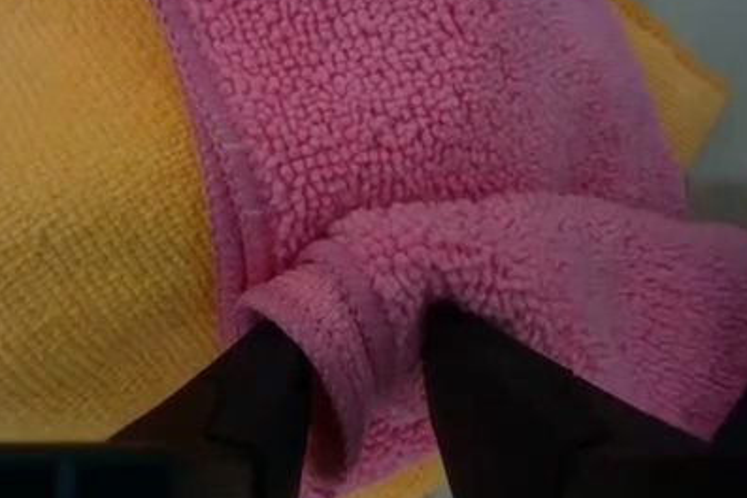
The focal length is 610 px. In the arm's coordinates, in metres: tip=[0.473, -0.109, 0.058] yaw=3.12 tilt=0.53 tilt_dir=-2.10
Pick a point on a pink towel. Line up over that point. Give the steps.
Pink towel: pixel (470, 165)
Going straight down, the gripper lands at: (378, 332)
Error right in the image ≈ 0.018 m
Error up in the image ≈ 0.030 m
Image right, in the arm's axes = (cos(yaw), sin(yaw)) = (cos(3.12), sin(3.12)) = (-1.000, 0.022)
Image up, in the arm's axes = (-sin(yaw), cos(yaw)) = (-0.022, -1.000)
Move = error right * image right + error up * image up = 0.018 * (-1.000, 0.022) + 0.030 * (-0.022, -1.000) = (-0.019, -0.030) m
New position = tip + move = (0.473, -0.109) + (-0.019, -0.030) = (0.454, -0.139) m
Length of the move = sqrt((-0.019)^2 + (-0.030)^2) = 0.036 m
Already lined up (within 0.02 m)? 0.036 >= 0.02, so no
